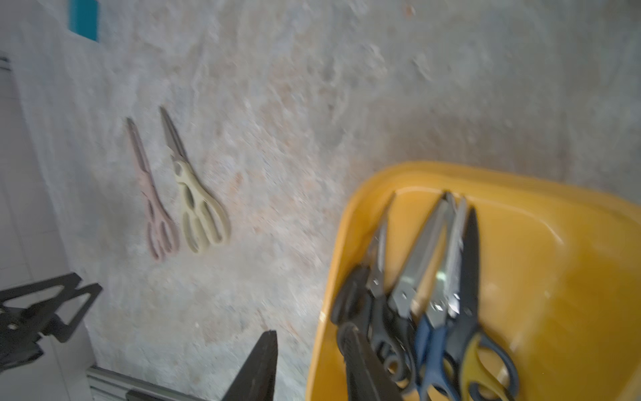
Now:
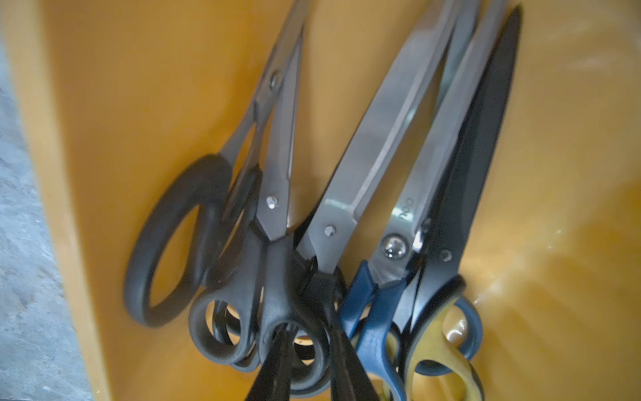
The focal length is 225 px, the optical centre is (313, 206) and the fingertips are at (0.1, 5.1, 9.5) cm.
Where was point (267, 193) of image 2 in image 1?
[375, 276]
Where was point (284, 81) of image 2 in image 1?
[380, 236]
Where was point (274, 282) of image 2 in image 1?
[380, 318]
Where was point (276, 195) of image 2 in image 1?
[378, 278]
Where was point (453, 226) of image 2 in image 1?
[468, 296]
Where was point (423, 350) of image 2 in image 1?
[467, 372]
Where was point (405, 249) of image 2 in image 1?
[443, 306]
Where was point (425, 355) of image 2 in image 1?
[470, 376]
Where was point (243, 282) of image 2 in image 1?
[366, 317]
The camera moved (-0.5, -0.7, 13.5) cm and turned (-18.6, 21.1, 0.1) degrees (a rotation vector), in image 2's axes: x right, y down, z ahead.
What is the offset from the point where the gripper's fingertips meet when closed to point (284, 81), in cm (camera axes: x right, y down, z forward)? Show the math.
Match in image 1: (380, 236)
Lens distortion: small, but non-square pixels can throw off triangulation
Depth: about 7.9 cm
Right of the camera: about -1.0 cm
Down from the camera: about -4.1 cm
From the fingertips = (right, down, depth) - fingertips = (-1.0, -4.1, 7.9) - (0.1, 5.1, 9.5) = (-1.1, -9.2, -1.6) cm
Is that point where the fingertips would close? no
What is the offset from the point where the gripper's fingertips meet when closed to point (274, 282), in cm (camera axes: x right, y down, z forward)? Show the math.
Match in image 1: (380, 318)
Lens distortion: small, but non-square pixels can throw off triangulation
Depth: about 8.9 cm
Right of the camera: about -1.5 cm
Down from the camera: about 2.8 cm
From the fingertips = (right, down, depth) - fingertips = (-1.5, 2.8, 8.9) - (0.1, 5.1, 9.5) = (-1.6, -2.3, -0.6) cm
Is that point where the fingertips would close? no
